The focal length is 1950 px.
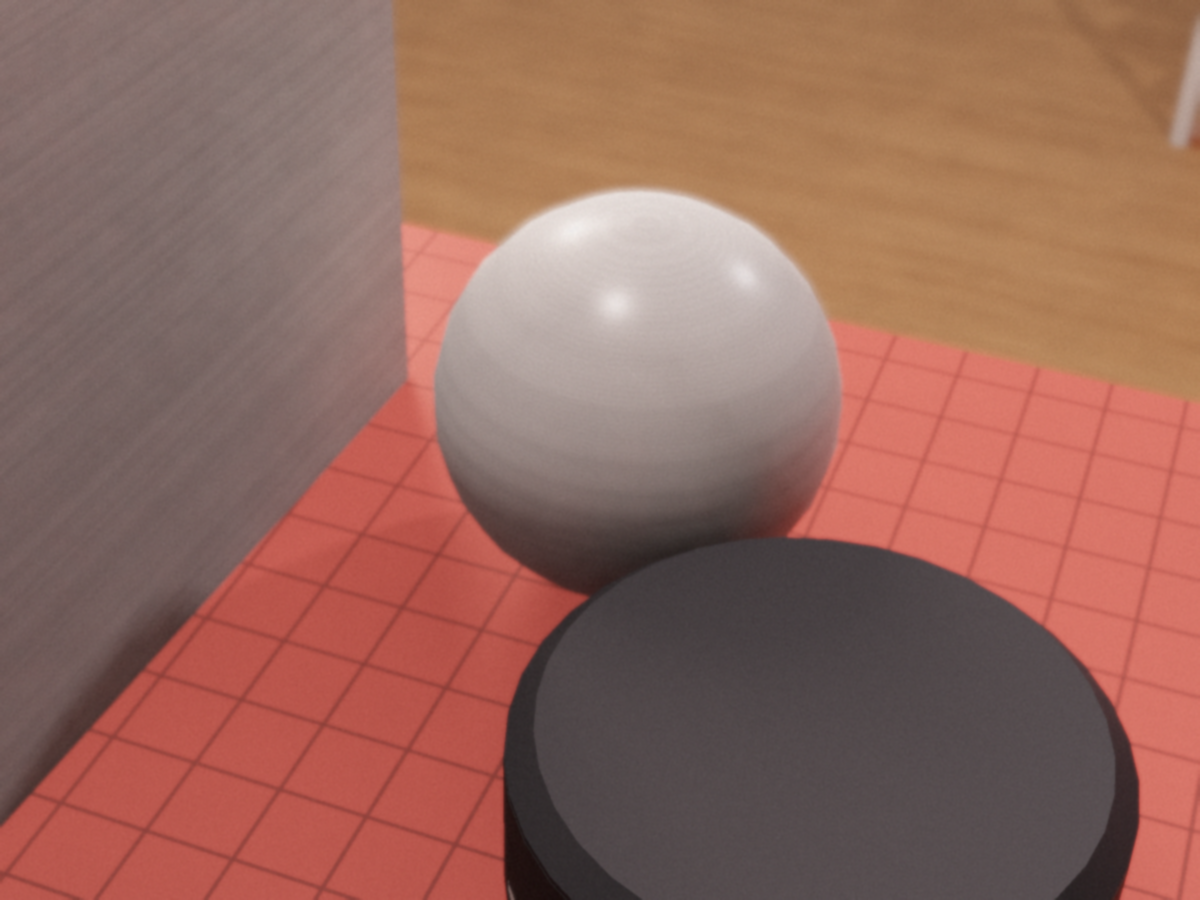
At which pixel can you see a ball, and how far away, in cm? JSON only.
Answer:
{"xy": [635, 388], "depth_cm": 28.6}

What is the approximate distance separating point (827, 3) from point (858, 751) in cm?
213.7

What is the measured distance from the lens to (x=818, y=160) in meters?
2.010

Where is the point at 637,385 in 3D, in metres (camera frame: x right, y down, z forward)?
(0.005, -0.009, 0.286)

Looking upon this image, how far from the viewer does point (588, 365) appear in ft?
0.941

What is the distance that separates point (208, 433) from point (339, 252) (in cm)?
4.4

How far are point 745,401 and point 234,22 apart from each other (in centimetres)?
9.4

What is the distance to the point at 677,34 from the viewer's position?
2.229 m

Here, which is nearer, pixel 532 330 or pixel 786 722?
pixel 786 722

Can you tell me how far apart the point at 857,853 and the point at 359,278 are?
0.151 meters

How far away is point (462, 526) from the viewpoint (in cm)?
34.4

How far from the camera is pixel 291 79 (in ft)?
1.003

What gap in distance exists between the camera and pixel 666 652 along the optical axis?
270mm

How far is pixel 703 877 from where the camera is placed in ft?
0.785

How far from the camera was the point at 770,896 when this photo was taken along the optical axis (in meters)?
0.237

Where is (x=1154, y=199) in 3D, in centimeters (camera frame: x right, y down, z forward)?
(55.9, -25.3, 196.5)

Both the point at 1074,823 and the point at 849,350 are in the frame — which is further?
the point at 849,350
